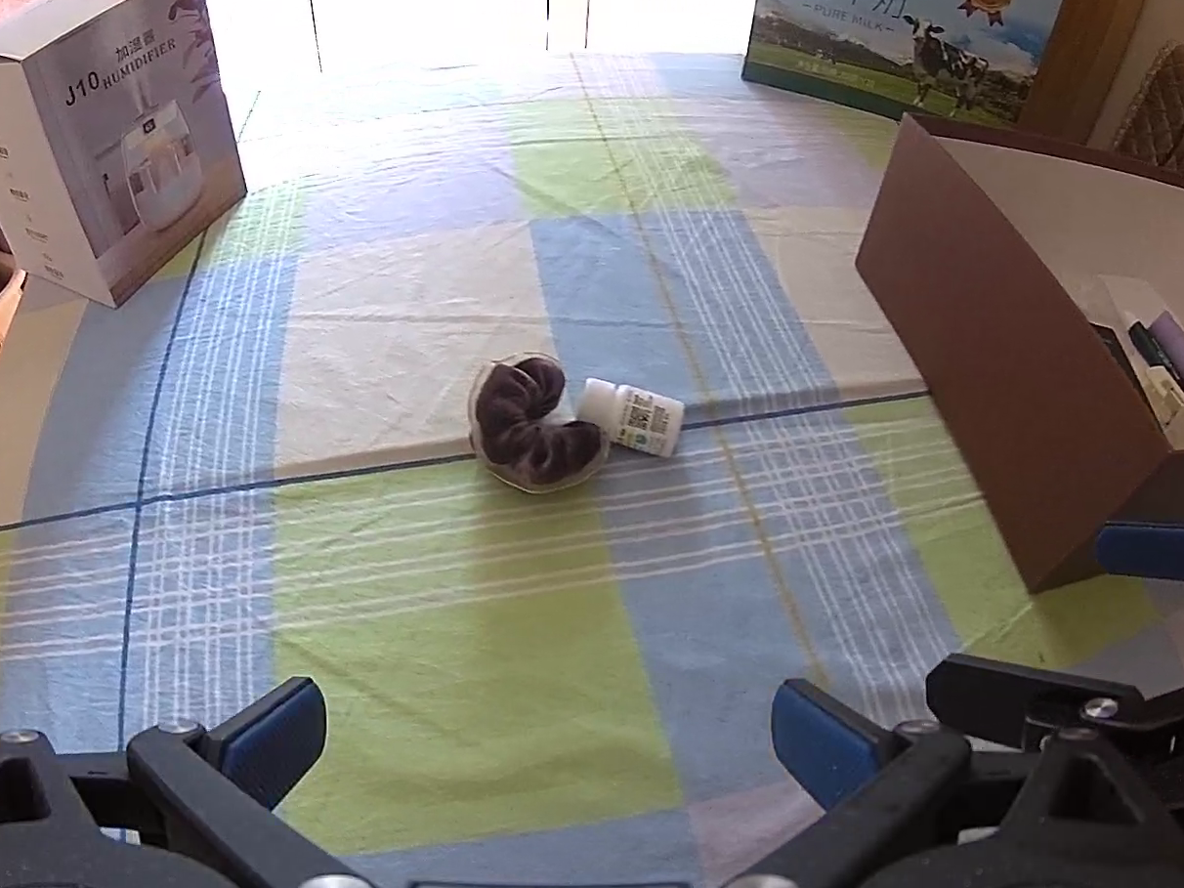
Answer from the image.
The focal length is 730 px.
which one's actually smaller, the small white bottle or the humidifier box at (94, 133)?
small white bottle
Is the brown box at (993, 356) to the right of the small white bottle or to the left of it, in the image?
right
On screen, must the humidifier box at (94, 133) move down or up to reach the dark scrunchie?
down
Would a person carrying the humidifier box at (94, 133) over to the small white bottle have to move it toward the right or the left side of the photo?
right
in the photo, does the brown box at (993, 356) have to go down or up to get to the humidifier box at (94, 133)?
up
